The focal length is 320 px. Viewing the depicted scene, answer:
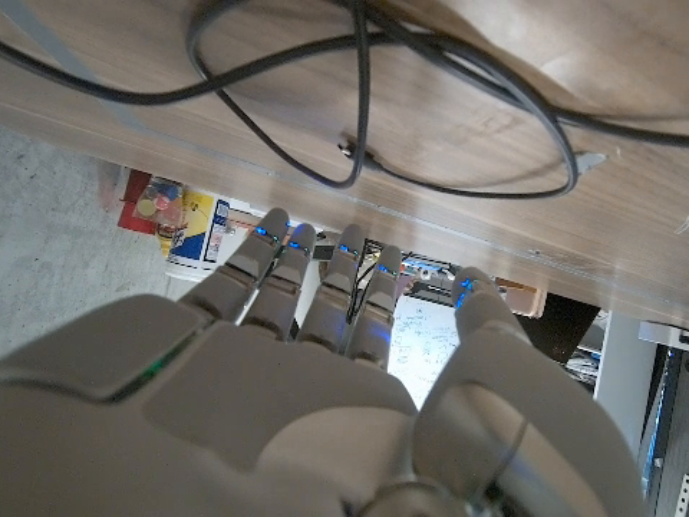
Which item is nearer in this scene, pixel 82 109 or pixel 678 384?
pixel 82 109

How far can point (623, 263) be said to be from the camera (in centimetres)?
30.2

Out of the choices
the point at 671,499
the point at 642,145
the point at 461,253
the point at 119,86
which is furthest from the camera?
the point at 671,499

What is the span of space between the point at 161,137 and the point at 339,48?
0.259 metres

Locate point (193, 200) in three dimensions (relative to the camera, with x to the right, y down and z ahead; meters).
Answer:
(-0.355, -0.127, 0.800)

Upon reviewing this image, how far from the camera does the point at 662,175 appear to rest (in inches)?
5.41

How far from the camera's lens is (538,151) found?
148 millimetres

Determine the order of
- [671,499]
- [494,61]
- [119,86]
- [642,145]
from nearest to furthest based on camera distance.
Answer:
[494,61] < [642,145] < [119,86] < [671,499]

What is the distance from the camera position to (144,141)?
0.347 meters

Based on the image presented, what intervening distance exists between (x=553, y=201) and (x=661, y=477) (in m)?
2.600

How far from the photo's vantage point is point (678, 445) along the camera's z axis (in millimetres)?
1639

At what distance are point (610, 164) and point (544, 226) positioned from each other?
0.123m

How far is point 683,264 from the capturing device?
254mm

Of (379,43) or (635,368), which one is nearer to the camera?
(379,43)

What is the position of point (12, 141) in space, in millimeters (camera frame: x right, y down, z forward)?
(-457, -149, 493)

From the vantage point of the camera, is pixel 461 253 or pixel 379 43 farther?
pixel 461 253

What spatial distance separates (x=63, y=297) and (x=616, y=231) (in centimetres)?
91.5

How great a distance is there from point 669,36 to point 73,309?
96.9cm

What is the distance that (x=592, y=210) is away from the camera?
0.196 m

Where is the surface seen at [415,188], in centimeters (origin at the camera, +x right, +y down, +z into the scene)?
(5.9, -5.2, 25.4)

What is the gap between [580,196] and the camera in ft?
0.599

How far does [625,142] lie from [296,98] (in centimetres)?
15.1

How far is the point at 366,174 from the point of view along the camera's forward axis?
9.98 inches
